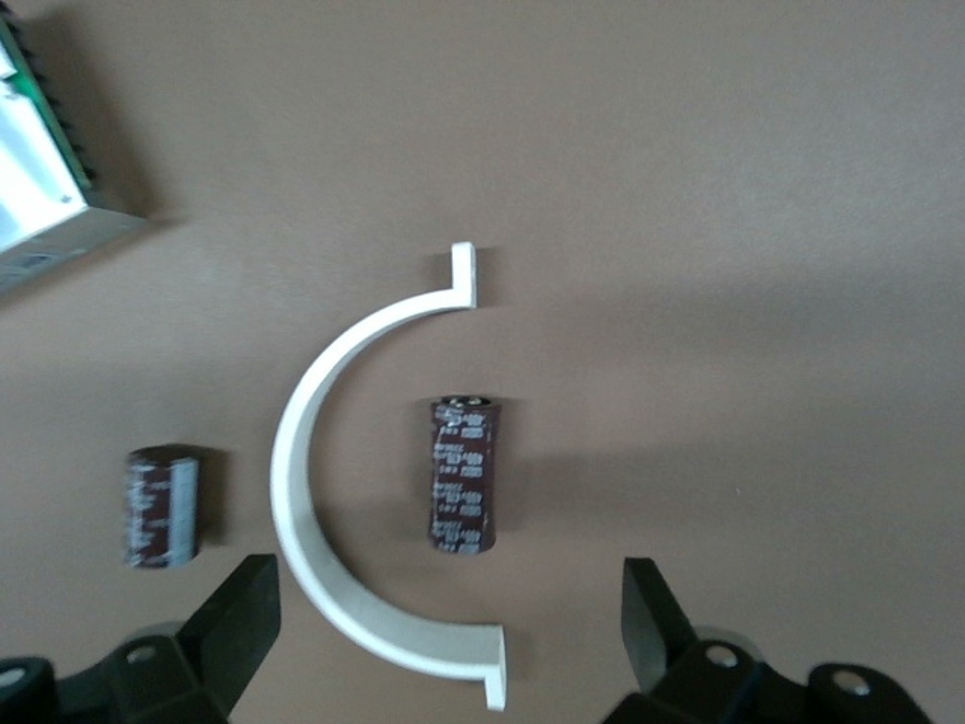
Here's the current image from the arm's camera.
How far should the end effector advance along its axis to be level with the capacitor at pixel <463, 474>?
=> The fingertips would draw even with the capacitor at pixel <463, 474> after a forward move of 0.073 m.
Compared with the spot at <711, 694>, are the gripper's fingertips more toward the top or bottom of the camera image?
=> The gripper's fingertips are nearer the top of the camera image than the spot at <711, 694>.
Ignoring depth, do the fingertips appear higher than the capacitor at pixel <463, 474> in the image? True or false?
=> False.
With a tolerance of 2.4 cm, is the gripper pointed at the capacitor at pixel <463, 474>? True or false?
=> true
